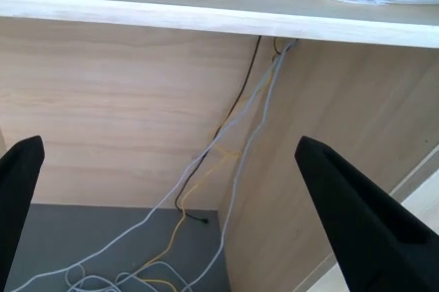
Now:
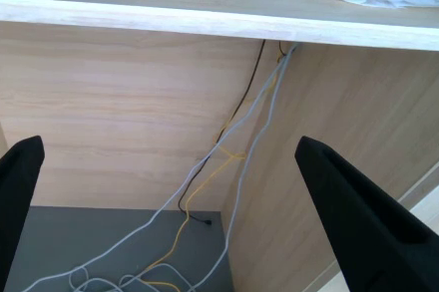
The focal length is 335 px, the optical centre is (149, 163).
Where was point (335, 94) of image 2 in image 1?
[327, 92]
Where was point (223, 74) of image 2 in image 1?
[219, 72]
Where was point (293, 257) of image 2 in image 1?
[287, 255]
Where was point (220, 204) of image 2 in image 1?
[217, 203]
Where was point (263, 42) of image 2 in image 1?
[257, 40]
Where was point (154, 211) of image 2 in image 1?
[149, 209]
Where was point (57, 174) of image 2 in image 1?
[54, 172]
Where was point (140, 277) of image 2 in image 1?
[136, 275]
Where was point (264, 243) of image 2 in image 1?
[259, 241]
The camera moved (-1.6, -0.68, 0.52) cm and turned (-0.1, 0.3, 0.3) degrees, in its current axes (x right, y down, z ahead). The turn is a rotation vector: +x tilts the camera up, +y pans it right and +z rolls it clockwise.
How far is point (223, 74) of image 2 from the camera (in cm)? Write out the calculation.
Match in image 1: (219, 72)
Lens distortion: small
Corrected for the turn = (219, 72) rotated by (0.1, -0.3, -0.3) degrees = (217, 71)
Shift in x = 217 - 223 = -6 px, too small to triangulate
Depth: about 79.9 cm
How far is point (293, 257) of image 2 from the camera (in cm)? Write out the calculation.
Match in image 1: (287, 255)
Lens distortion: small
Corrected for the turn = (287, 255) rotated by (0.1, -0.3, -0.3) degrees = (285, 253)
Shift in x = 285 - 293 = -8 px, too small to triangulate
Depth: about 71.2 cm
